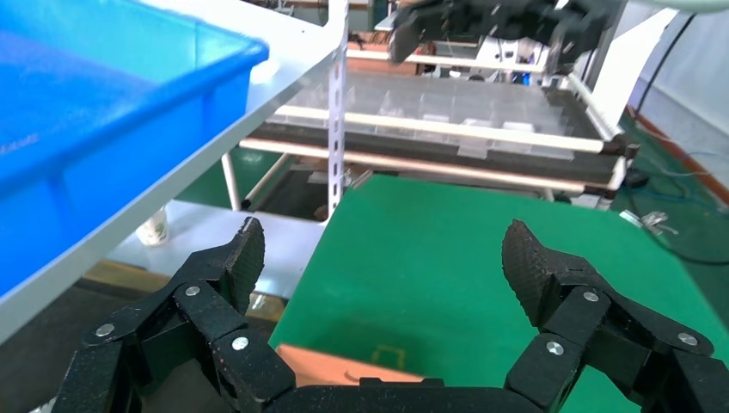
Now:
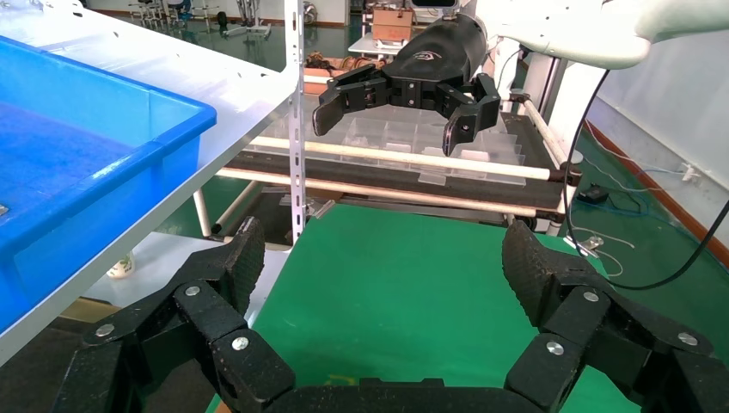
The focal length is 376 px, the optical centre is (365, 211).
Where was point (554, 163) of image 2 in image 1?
[605, 136]
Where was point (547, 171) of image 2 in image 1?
[599, 143]
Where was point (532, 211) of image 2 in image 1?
[580, 186]
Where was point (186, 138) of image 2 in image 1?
[236, 69]
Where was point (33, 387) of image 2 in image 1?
[76, 347]
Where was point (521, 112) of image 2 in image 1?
[563, 86]
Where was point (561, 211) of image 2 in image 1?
[613, 186]
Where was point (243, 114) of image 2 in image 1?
[287, 66]
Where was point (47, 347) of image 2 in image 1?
[88, 309]
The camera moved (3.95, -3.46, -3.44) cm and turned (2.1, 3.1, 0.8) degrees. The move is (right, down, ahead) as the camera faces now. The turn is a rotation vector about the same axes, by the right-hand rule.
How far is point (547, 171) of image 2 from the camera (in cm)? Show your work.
Match in image 1: (599, 143)
Lens distortion: small
Without the rotation = (599, 143) rotated by (-2.1, -3.1, -0.8) degrees = (570, 156)
Disparity in x = 570 - 547 = 23 px
Pixels from centre = 570 - 365 = 205 px
Depth = (focal length * move right - pixels from centre * move ahead) / disparity = (376 * 3.95 - 205 * (-3.44)) / 23 = (1485.2 - (-705.2)) / 23 = 2190.4 / 23 = 95.2 cm
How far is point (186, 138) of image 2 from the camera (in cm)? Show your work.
Match in image 1: (236, 69)
Lens distortion: small
Without the rotation = (236, 69) rotated by (-2.1, -3.1, -0.8) degrees = (213, 84)
Disparity in y = 84 - 138 = -54 px
Pixels from centre = 84 - 211 = -127 px
Depth = (focal length * move down - pixels from centre * move ahead) / disparity = (376 * (-3.46) - (-127) * (-3.44)) / (-54) = (-1300.96 - 436.88) / (-54) = -1737.84 / (-54) = 32.2 cm
